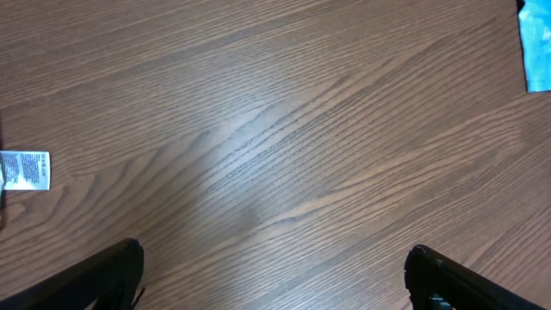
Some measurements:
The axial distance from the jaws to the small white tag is 159 mm.
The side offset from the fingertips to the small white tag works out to 235 mm left.
